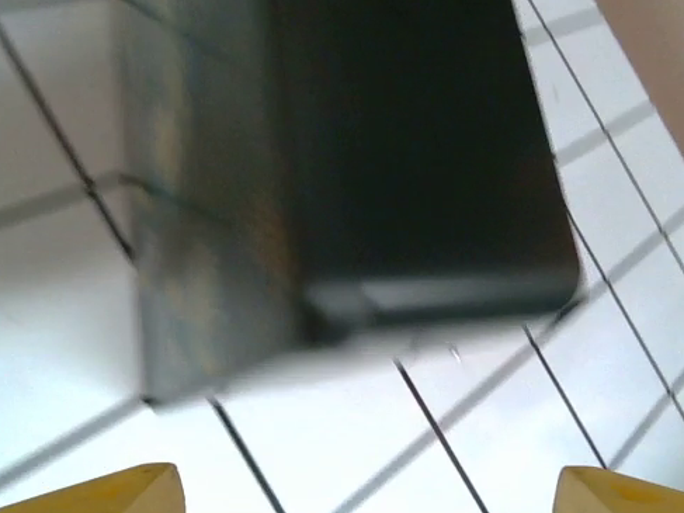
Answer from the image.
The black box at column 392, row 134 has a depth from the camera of 12.9 centimeters.
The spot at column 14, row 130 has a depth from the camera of 26.3 centimeters.
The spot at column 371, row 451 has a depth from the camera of 29.0 centimeters.
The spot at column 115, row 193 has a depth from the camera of 27.5 centimeters.
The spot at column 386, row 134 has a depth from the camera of 12.8 centimeters.
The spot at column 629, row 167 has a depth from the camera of 47.7 centimeters.
